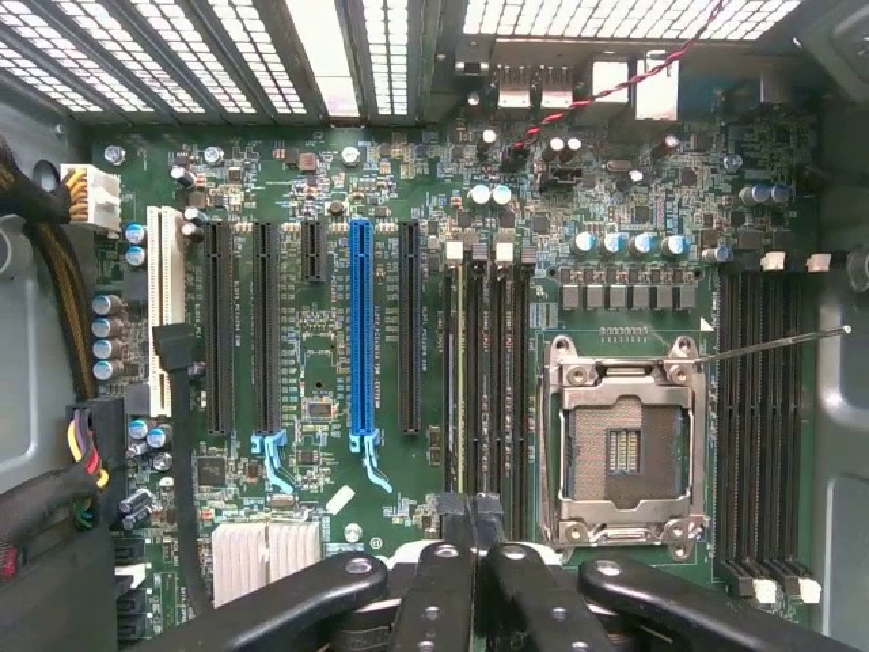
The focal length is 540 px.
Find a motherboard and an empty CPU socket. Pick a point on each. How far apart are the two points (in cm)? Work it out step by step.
Motherboard: pixel (341, 177), depth ≈ 23.2 cm
Empty CPU socket: pixel (626, 442), depth ≈ 24.0 cm
Offset across the image ≈ 17.2 cm
Depth offset = 24.0 - 23.2 = 0.8 cm
Straight-line distance = √(offset across the image² + depth offset²) = √(17.2² + 0.8²) = 17.2 cm
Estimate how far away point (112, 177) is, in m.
0.220
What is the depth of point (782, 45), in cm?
20.3
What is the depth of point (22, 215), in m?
0.173
